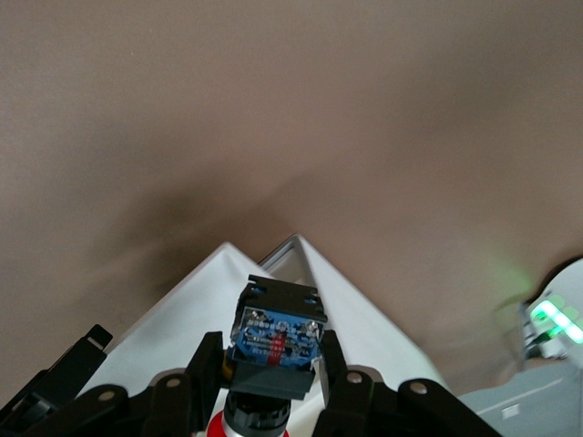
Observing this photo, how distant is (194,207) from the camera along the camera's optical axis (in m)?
0.42

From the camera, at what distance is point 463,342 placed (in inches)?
24.99

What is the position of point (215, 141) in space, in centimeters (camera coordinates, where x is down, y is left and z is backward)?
(-8.7, 8.7, -39.2)

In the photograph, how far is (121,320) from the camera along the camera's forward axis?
1.586ft

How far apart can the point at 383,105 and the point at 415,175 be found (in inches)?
4.14

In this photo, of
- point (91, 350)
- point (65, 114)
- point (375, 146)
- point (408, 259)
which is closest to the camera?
point (91, 350)

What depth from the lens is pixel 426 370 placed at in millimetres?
573

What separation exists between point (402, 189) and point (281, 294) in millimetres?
352

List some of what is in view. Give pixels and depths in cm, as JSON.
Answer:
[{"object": "button", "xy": [278, 333], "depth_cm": 13.7}]

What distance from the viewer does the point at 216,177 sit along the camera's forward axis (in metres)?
0.41

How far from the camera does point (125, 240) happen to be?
0.43m

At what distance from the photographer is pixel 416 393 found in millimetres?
104

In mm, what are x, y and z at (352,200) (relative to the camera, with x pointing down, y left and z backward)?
(-25, -77, -457)

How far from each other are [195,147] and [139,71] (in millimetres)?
91

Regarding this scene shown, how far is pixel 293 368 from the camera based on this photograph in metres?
0.14

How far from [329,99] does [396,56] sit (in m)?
0.09

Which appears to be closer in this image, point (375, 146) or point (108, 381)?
point (108, 381)

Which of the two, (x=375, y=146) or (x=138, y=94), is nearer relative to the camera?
(x=138, y=94)
